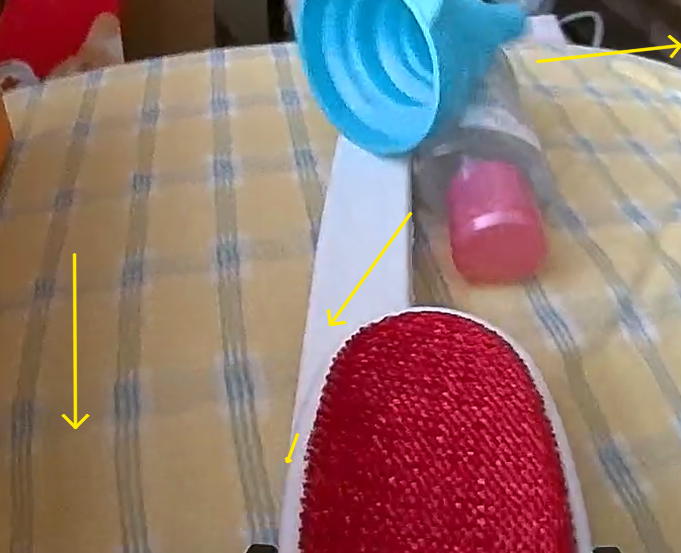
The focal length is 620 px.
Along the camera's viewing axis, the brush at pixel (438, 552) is 0.094 m out.
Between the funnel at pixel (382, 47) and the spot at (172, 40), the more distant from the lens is the spot at (172, 40).
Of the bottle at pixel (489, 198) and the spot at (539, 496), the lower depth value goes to the spot at (539, 496).
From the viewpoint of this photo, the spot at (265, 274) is 0.182 m away.
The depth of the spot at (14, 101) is 0.262 m.
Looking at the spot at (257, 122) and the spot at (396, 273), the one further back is the spot at (257, 122).
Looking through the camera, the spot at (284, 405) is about 0.149 m away.
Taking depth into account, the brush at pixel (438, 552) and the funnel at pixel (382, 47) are 0.141 m apart.
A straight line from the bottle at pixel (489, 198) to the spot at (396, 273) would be 0.041 m long.
